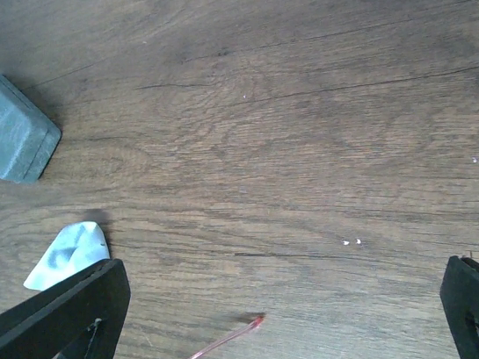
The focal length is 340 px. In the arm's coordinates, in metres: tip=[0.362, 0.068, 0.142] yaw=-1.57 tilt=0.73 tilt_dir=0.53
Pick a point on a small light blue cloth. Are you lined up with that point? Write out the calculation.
Small light blue cloth: at (79, 246)
Where the gripper would land, going straight down: (370, 243)
Error right in the picture ≈ -0.240 m
Error up in the picture ≈ -0.009 m
Picture right, in the arm's axes = (cos(yaw), sin(yaw)) = (cos(-1.57), sin(-1.57)) = (0.001, -1.000)
Picture up, in the arm's axes = (-sin(yaw), cos(yaw)) = (1.000, 0.001)
Move = error right × picture right + error up × picture up = -0.240 × (0.001, -1.000) + (-0.009) × (1.000, 0.001) = (-0.009, 0.240) m
New position = tip + move = (0.362, 0.068) + (-0.009, 0.240) = (0.353, 0.308) m
Distance to move = √((-0.009)² + 0.240²) = 0.240 m
Lined up (within 0.02 m)? 0.240 ≥ 0.02, so no
